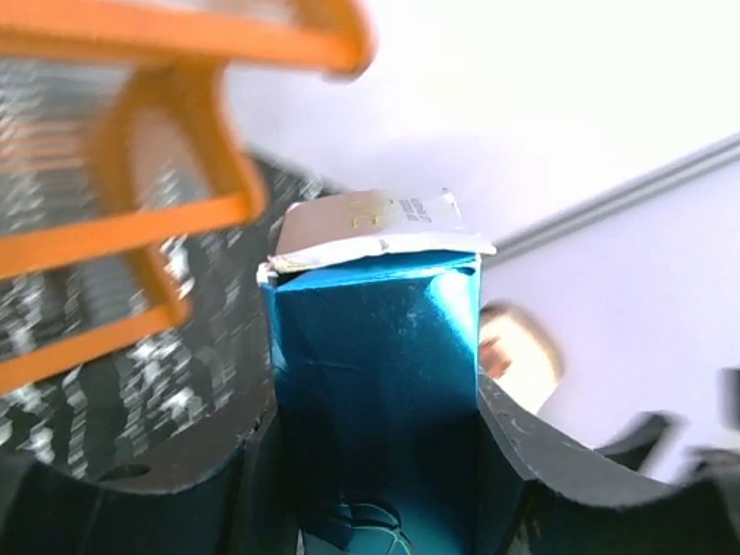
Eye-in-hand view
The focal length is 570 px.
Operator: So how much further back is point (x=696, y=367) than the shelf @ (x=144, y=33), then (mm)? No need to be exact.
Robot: 575 mm
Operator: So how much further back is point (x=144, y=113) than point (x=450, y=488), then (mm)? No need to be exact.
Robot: 354 mm
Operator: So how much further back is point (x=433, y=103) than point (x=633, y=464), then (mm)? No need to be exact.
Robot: 334 mm
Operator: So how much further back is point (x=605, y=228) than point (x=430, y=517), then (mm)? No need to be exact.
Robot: 833 mm
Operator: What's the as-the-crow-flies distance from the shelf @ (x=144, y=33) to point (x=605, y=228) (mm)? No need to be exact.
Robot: 857 mm
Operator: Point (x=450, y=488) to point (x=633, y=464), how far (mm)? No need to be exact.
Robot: 289 mm
